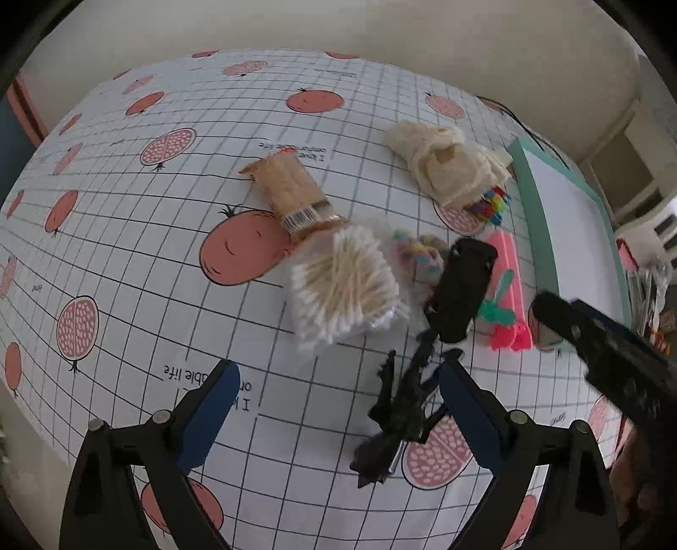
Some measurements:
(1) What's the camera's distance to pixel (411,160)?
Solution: 22.8 centimetres.
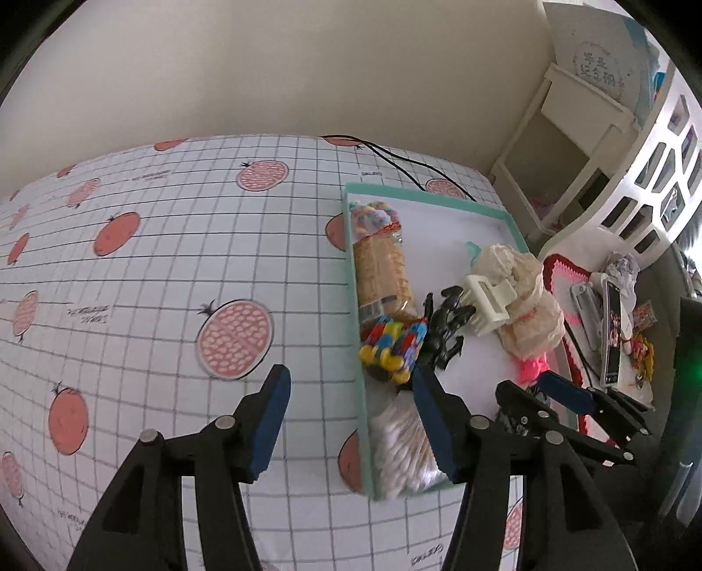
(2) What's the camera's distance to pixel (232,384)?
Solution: 18.2 centimetres.
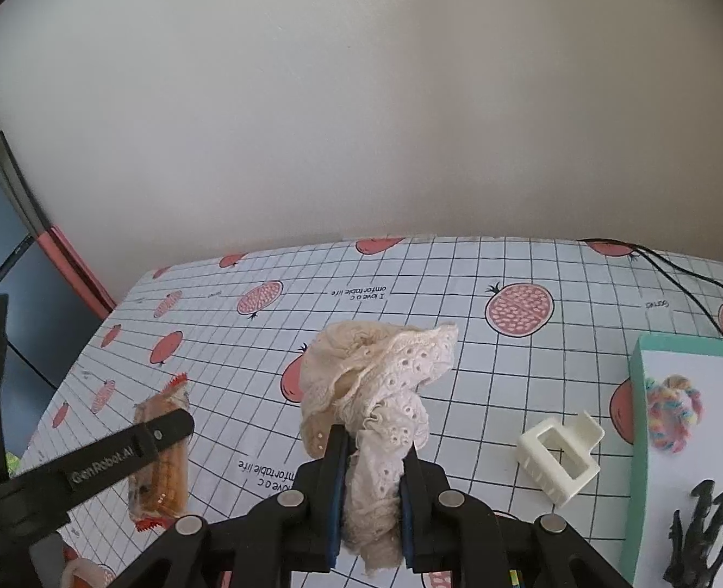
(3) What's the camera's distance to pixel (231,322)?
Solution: 41.8 centimetres.
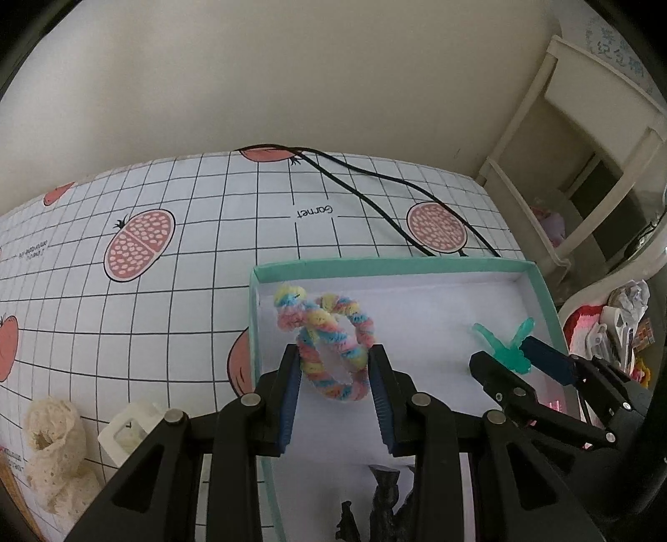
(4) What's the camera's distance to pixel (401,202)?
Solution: 22.2 centimetres.
